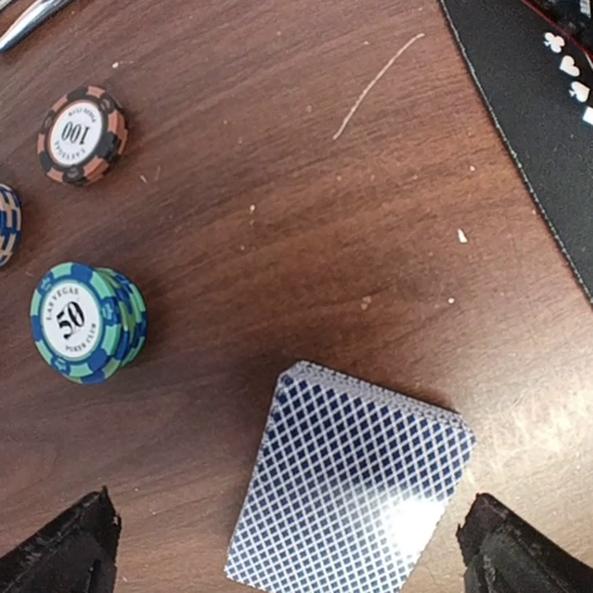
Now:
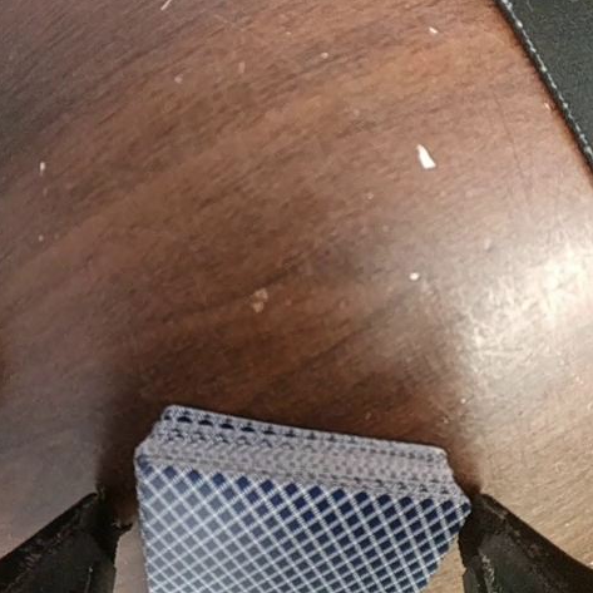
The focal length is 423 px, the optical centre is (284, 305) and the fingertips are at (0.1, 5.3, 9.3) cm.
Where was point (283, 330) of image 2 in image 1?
[376, 322]
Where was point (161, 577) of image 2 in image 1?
[271, 460]
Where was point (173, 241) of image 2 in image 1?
[323, 263]
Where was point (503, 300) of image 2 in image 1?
[500, 321]
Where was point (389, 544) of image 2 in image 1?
[423, 462]
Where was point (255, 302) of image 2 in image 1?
[363, 303]
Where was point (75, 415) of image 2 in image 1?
[231, 362]
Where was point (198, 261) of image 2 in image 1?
[336, 276]
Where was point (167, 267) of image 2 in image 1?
[317, 277]
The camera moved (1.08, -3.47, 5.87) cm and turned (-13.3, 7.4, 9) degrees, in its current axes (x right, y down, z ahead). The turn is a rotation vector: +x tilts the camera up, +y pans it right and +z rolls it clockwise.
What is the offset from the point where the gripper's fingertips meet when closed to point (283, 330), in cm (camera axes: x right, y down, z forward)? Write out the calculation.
Match in image 1: (376, 322)
Lens distortion: small
Corrected for the turn = (376, 322) rotated by (13.3, -7.4, -9) degrees = (315, 213)
Shift in y = 213 - 330 = -117 px
Pixels from centre = 213 - 305 = -92 px
Depth = (focal length * move down - pixels from centre * move ahead) / shift = (423 * (-3.47) - (-92) * 5.87) / (-117) = (-1467.81 - (-540.04)) / (-117) = -927.77 / (-117) = 7.9 cm
Right of the camera = (x - centre x) * depth / focal length = (283 - 284) * 7.9 / 423 = 0.0 cm
Down from the camera = (y - centre y) * depth / focal length = (330 - 305) * 7.9 / 423 = 0.5 cm
Offset = (right, down, depth) - fingertips = (0.0, 0.5, 7.9) - (0.1, 5.3, 9.3) = (-0.1, -4.8, -1.4) cm
Would the fingertips close on that exact spot? no
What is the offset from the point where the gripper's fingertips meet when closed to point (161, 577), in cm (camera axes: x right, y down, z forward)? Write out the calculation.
Match in image 1: (271, 460)
Lens distortion: too large to triangulate
Depth ≈ 7.9 cm
Right of the camera ≈ -2.8 cm
Down from the camera ≈ 6.1 cm
Offset = (right, down, depth) - fingertips = (-2.8, 6.1, 7.9) - (0.1, 5.3, 9.3) = (-2.9, 0.8, -1.4) cm
Would the fingertips close on that exact spot? maybe
